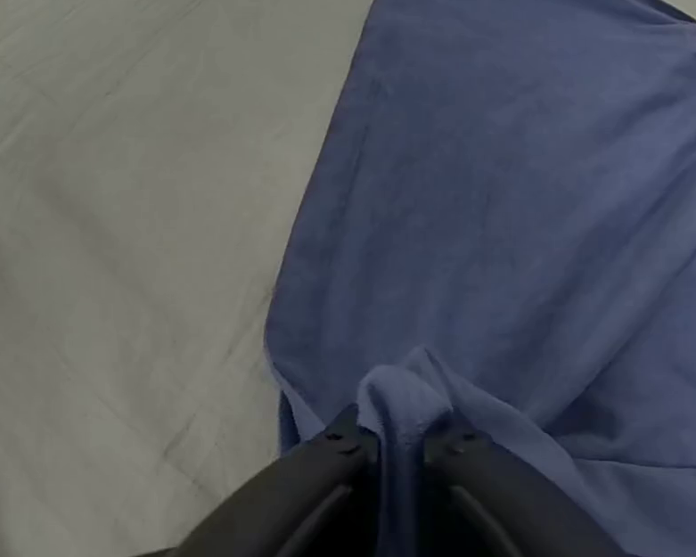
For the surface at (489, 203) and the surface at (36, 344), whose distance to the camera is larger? the surface at (489, 203)
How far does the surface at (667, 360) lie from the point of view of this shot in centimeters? 19.1 cm
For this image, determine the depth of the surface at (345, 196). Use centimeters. 22.0 cm
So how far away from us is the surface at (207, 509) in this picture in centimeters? 15.8 cm
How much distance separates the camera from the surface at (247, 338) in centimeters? 18.8 cm
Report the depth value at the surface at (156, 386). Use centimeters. 17.6 cm
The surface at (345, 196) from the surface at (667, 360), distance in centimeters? 16.0 cm
